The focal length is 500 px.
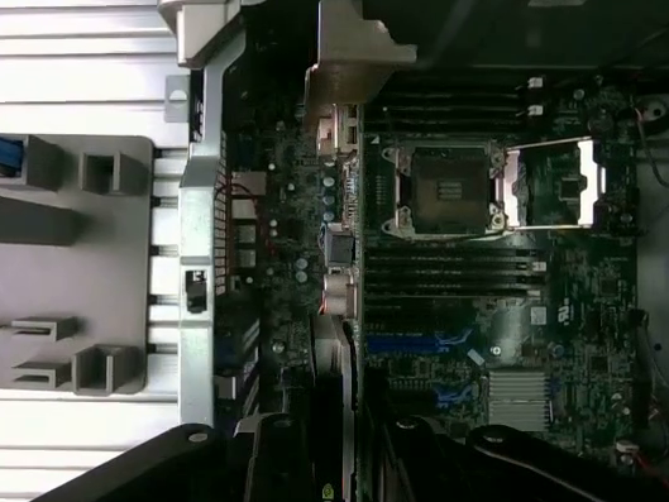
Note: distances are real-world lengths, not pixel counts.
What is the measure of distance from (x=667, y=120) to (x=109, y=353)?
47.4 centimetres

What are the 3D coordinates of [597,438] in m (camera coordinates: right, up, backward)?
(0.197, -0.141, -0.385)

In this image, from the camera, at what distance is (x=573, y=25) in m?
0.311

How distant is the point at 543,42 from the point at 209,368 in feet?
0.972

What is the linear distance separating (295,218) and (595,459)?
0.290 m

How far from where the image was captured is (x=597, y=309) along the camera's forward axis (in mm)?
385

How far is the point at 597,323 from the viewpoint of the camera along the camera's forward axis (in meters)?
0.385

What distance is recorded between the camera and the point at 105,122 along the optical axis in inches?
15.53

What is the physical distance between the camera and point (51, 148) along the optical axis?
37.4cm

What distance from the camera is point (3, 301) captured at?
385 millimetres

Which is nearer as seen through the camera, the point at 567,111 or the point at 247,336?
the point at 247,336

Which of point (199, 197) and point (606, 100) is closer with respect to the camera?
point (199, 197)

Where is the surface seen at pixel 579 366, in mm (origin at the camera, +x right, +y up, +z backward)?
(184, -87, -385)

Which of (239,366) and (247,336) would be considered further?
(247,336)

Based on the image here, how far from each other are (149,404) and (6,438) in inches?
4.85

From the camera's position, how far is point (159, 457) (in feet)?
0.300

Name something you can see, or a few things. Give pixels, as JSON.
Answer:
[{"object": "gpu", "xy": [338, 249]}]

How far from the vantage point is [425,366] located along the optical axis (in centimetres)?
38.1
